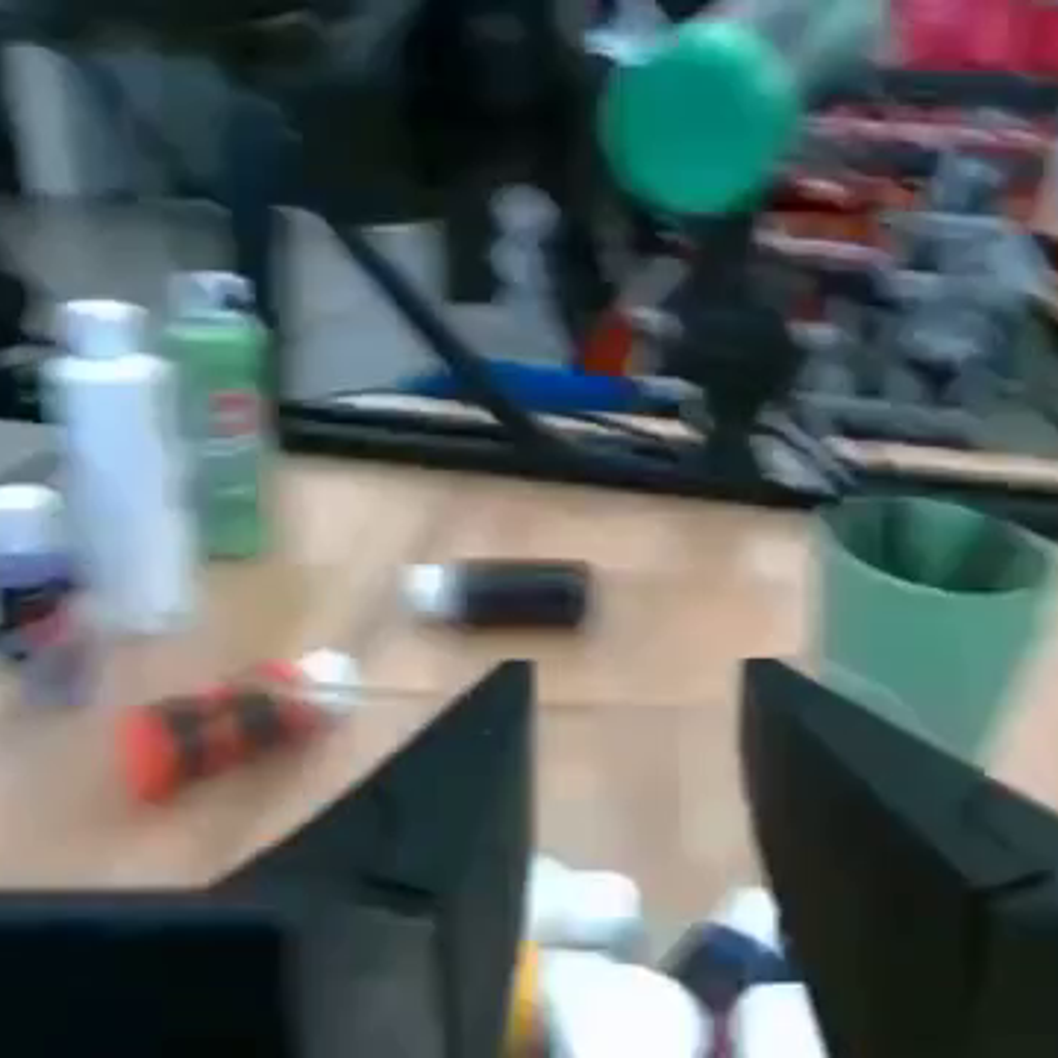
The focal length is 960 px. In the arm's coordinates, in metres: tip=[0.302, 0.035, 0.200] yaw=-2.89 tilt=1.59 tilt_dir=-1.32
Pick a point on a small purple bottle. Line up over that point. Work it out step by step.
Small purple bottle: at (13, 512)
Spot straight below the gripper: below the image
Error right in the image ~ -0.227 m
Error up in the image ~ 0.278 m
Image right, in the arm's axes = (cos(yaw), sin(yaw)) = (cos(-2.89), sin(-2.89)) = (-0.969, -0.249)
Image up, in the arm's axes = (-sin(yaw), cos(yaw)) = (0.249, -0.969)
Move = error right * image right + error up * image up = -0.227 * (-0.969, -0.249) + 0.278 * (0.249, -0.969) = (0.289, -0.213) m
Goal = tip + move = (0.302, 0.035) + (0.289, -0.213) = (0.591, -0.178) m
Distance to move = sqrt(0.289**2 + (-0.213)**2) = 0.359 m
Lined up to begin with (within 0.02 m)? 0.359 >= 0.02, so no
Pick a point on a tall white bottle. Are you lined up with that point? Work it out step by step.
Tall white bottle: at (110, 380)
Spot straight below the gripper: below the image
Error right in the image ~ -0.211 m
Error up in the image ~ 0.345 m
Image right, in the arm's axes = (cos(yaw), sin(yaw)) = (cos(-2.89), sin(-2.89)) = (-0.969, -0.249)
Image up, in the arm's axes = (-sin(yaw), cos(yaw)) = (0.249, -0.969)
Move = error right * image right + error up * image up = -0.211 * (-0.969, -0.249) + 0.345 * (0.249, -0.969) = (0.290, -0.282) m
Goal = tip + move = (0.302, 0.035) + (0.290, -0.282) = (0.592, -0.247) m
Distance to move = sqrt(0.290**2 + (-0.282)**2) = 0.405 m
Lined up (within 0.02 m)? 0.405 >= 0.02, so no
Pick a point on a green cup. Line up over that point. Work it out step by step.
Green cup: at (933, 542)
Spot straight below the gripper: below the image
Error right in the image ~ 0.146 m
Error up in the image ~ 0.257 m
Image right, in the arm's axes = (cos(yaw), sin(yaw)) = (cos(-2.89), sin(-2.89)) = (-0.969, -0.249)
Image up, in the arm's axes = (-sin(yaw), cos(yaw)) = (0.249, -0.969)
Move = error right * image right + error up * image up = 0.146 * (-0.969, -0.249) + 0.257 * (0.249, -0.969) = (-0.077, -0.285) m
Goal = tip + move = (0.302, 0.035) + (-0.077, -0.285) = (0.225, -0.250) m
Distance to move = sqrt((-0.077)**2 + (-0.285)**2) = 0.295 m
Lined up to begin with (within 0.02 m)? 0.295 >= 0.02, so no
